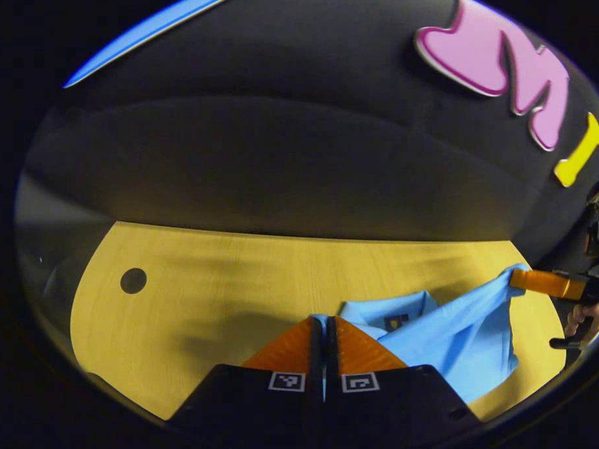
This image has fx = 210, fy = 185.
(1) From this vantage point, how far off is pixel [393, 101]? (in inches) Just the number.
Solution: 5.2
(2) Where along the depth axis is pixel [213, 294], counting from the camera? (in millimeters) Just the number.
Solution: 263
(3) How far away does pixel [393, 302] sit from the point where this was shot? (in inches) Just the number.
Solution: 10.5
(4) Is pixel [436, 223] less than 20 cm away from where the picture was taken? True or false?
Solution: False.
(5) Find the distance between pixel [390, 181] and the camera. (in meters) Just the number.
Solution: 0.217
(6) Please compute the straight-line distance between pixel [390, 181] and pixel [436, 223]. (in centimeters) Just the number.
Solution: 17.2
